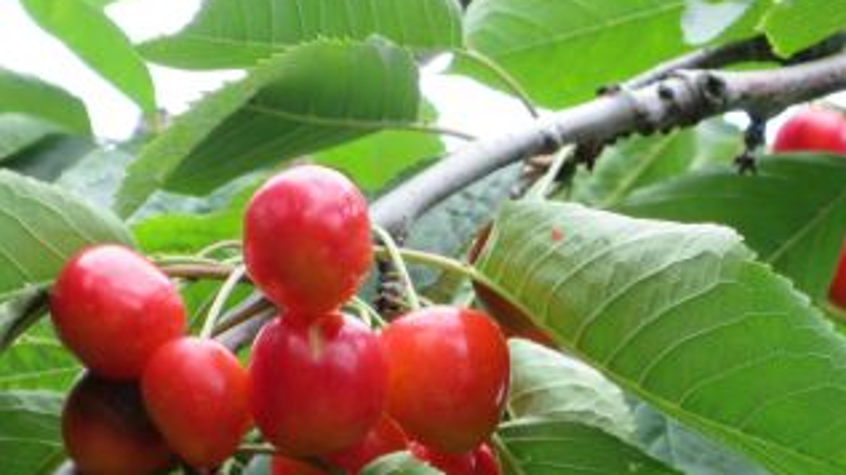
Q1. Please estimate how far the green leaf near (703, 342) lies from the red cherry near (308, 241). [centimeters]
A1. That's roughly 6.5 cm.

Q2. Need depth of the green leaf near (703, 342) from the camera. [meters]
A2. I'd say 0.479 m.

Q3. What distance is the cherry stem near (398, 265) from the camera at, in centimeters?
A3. Close to 48.7 cm.

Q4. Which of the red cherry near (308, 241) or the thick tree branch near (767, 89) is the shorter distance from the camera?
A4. The nearer one is the red cherry.

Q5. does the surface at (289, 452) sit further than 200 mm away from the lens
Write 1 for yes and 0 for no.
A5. 1

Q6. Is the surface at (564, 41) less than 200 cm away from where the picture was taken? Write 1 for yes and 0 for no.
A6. 1

